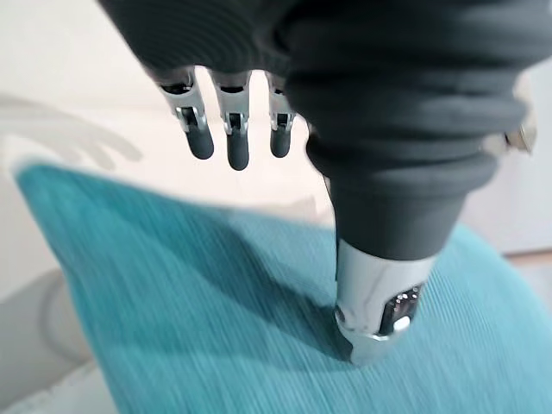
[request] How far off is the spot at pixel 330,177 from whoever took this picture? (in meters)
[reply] I'd say 0.062 m.
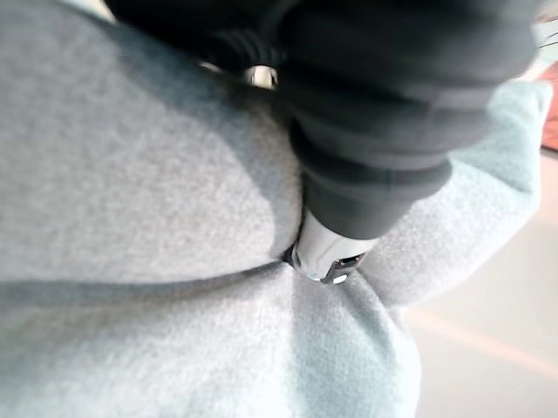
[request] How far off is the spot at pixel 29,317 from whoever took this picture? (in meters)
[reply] I'd say 0.072 m.
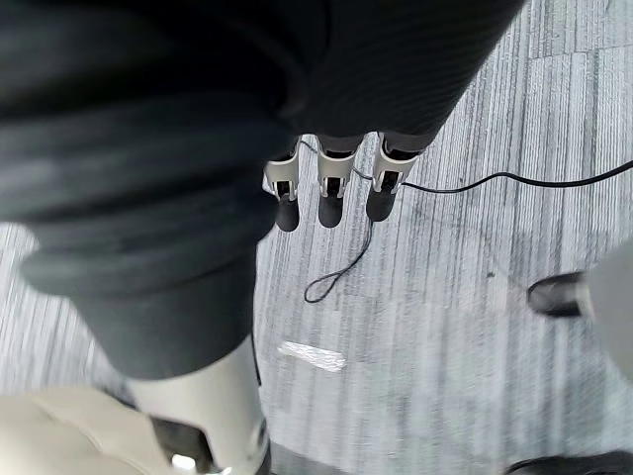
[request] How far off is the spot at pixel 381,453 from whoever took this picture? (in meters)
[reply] I'd say 0.575 m.
